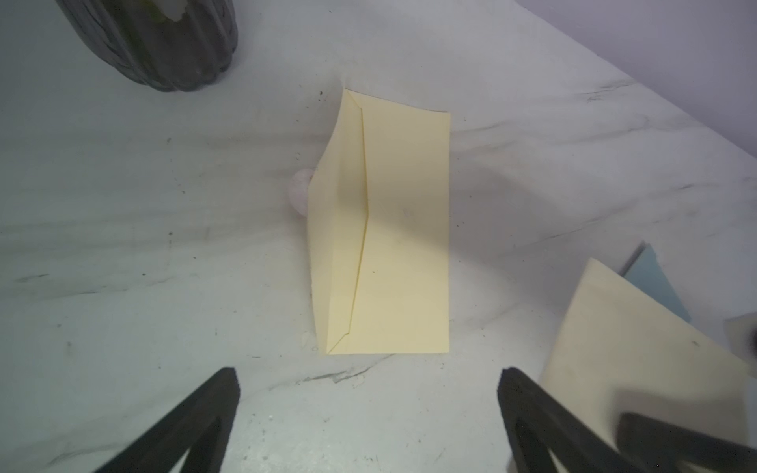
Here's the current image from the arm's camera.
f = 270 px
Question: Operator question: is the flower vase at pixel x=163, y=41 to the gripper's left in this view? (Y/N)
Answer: Y

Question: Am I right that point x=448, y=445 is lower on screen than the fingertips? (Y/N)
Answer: Y

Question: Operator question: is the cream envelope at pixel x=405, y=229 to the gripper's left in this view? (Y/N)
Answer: N

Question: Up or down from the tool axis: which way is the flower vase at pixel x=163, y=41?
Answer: up

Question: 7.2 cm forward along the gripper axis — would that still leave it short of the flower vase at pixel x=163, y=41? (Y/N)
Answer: Y

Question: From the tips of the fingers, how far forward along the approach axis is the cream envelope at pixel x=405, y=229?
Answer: 0.161 m

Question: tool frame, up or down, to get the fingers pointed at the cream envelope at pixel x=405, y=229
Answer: down

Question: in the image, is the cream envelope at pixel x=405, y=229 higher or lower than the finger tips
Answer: higher

